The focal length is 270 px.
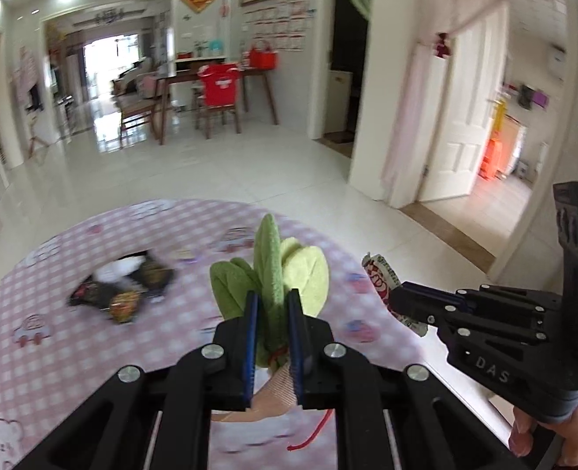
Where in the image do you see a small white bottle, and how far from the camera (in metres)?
(120, 265), 0.259 metres

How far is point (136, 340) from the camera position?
21.5cm

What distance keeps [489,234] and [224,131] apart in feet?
9.204

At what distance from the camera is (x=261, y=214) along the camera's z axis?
1.271ft

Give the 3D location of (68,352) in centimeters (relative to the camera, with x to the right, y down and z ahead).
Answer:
(-21.6, 12.0, 18.5)

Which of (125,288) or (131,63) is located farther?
(131,63)

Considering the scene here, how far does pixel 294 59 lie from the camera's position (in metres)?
2.455

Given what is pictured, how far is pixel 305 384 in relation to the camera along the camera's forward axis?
66 mm

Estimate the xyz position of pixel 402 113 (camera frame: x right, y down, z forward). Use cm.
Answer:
(69.1, -72.0, 141.2)

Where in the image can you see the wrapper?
(378,277)

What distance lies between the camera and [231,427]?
0.166 m

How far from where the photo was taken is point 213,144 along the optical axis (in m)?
2.491

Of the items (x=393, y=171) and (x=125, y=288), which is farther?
(x=393, y=171)

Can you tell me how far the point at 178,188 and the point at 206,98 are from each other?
3.806ft

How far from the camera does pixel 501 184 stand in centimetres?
250.7

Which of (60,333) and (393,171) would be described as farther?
(393,171)

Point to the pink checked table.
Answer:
(48, 355)

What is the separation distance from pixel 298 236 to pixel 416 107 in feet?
4.721

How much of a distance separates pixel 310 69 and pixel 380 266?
272.8cm

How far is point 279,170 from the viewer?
210.2cm
